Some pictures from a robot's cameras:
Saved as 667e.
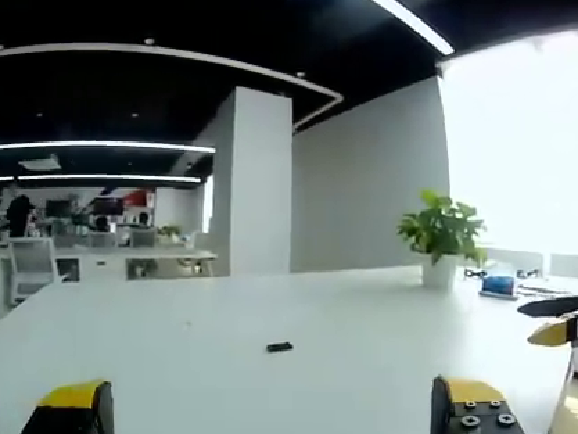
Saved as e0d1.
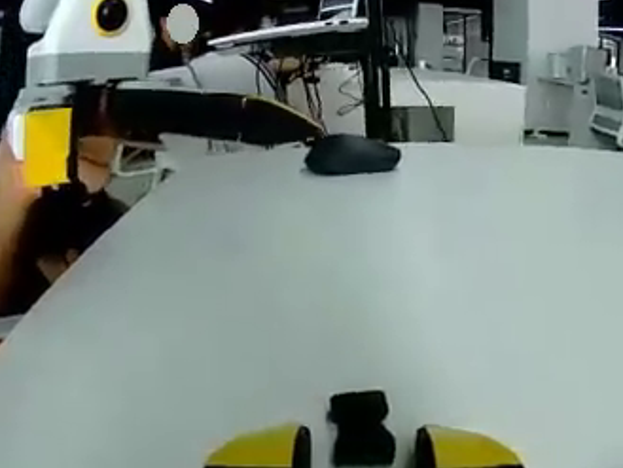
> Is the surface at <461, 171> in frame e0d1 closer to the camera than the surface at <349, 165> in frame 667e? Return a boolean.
True
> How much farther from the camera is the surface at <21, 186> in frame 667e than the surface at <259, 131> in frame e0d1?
3.99m
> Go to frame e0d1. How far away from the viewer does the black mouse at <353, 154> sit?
0.41m
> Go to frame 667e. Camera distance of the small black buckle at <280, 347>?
0.45m
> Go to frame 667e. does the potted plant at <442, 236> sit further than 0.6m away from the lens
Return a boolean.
True
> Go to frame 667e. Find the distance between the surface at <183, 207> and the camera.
5.18m
